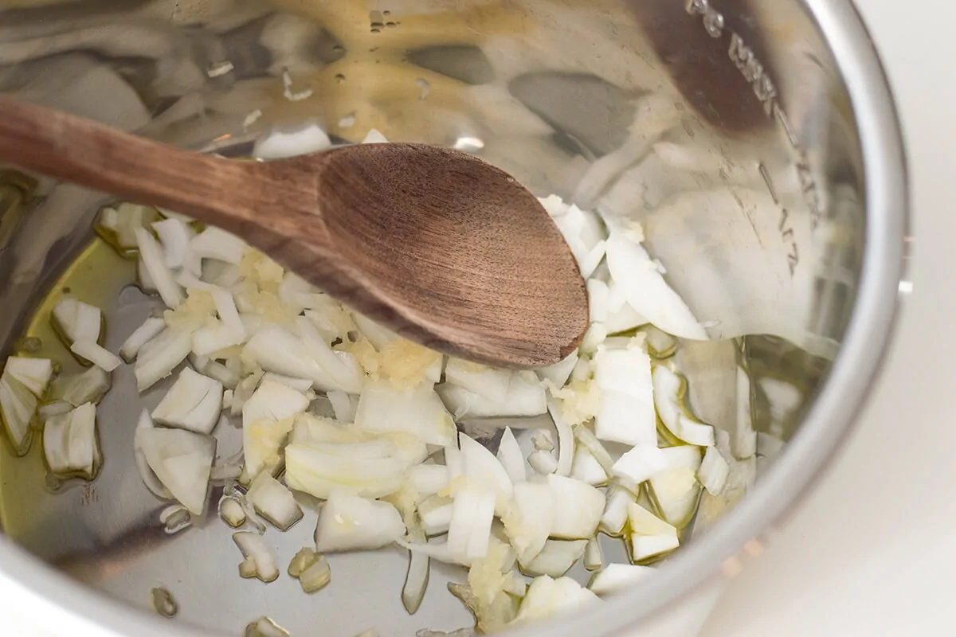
How far does the translucent onion piece seen at (357, 525) sit from the chopped onion seen at (508, 406)? Answer in cm. A rough figure will do.
=> 5 cm.
Along its longest axis, how long is the diced onion piece seen at (649, 288)? Answer in cm. A rough figure will do.
=> 4 cm.
